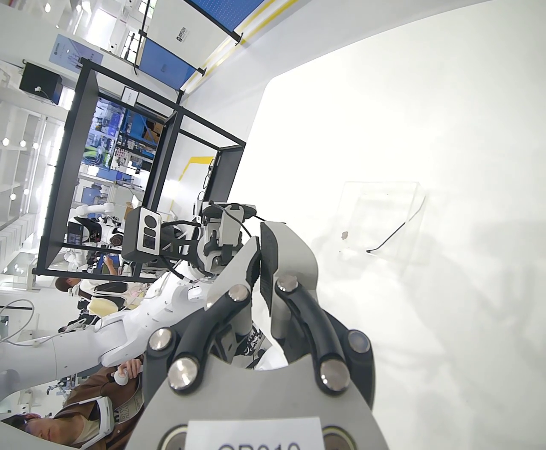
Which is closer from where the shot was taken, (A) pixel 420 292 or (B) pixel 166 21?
(A) pixel 420 292

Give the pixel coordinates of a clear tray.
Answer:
(384, 192)

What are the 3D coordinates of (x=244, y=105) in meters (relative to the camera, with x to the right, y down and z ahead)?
(-0.289, -1.548, 2.552)

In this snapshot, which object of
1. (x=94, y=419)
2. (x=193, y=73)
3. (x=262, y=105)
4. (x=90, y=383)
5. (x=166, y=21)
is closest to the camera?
(x=262, y=105)

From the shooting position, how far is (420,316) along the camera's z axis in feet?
0.738

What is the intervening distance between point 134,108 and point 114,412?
1.388 metres

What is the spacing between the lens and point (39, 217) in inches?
155.06

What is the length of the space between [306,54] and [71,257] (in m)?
3.158

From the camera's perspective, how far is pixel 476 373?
17.7 cm

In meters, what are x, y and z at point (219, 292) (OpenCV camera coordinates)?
(-0.020, 0.028, 0.088)

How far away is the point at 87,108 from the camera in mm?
787

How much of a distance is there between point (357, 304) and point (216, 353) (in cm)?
26.3

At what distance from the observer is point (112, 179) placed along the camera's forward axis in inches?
164.21

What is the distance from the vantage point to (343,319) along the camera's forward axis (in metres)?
0.293

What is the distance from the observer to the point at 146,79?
467.9 centimetres

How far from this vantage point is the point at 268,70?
7.552ft

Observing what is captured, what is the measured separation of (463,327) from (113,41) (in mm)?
6776

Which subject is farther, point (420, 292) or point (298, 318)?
point (420, 292)
